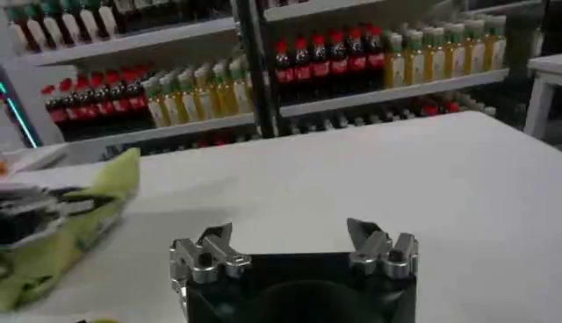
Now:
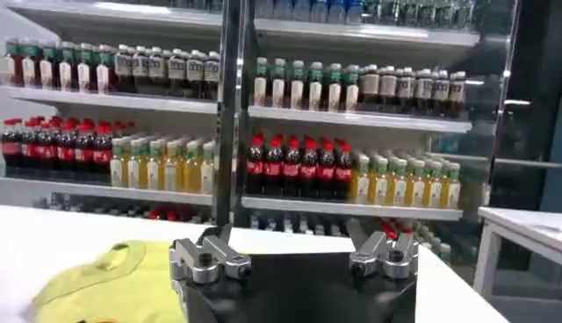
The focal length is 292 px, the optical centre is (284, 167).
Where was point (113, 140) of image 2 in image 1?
[143, 84]
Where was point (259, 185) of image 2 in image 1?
[294, 92]
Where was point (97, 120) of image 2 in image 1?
[118, 68]
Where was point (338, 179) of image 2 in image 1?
[371, 67]
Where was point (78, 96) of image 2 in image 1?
[95, 48]
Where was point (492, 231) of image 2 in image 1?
[544, 82]
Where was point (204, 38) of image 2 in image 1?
out of view
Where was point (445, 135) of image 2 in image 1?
out of view
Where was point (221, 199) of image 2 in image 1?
[260, 115]
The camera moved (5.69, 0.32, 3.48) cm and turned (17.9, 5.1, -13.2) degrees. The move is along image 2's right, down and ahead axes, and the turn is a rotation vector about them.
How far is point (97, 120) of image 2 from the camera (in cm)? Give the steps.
Match in image 1: (118, 68)
Lens distortion: small
With the camera's turn undone = (118, 68) rotated by (-17.9, -5.1, 13.2) degrees = (113, 123)
Parallax in x = 113 - 97 = 16 px
Pixels from centre = 113 - 284 = -171 px
Depth = (focal length * move right - pixels from centre * move ahead) / parallax = (292 * 5.69 - (-171) * 3.48) / 16 = (1661.48 - (-595.08)) / 16 = 2256.56 / 16 = 141.0 cm
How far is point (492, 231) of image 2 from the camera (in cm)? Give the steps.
Match in image 1: (544, 82)
Lens distortion: small
With the camera's turn undone = (544, 82) rotated by (-17.9, -5.1, 13.2) degrees = (500, 231)
Parallax in x = 500 - 492 = 8 px, too small to triangulate
Estimated depth: about 98.4 cm
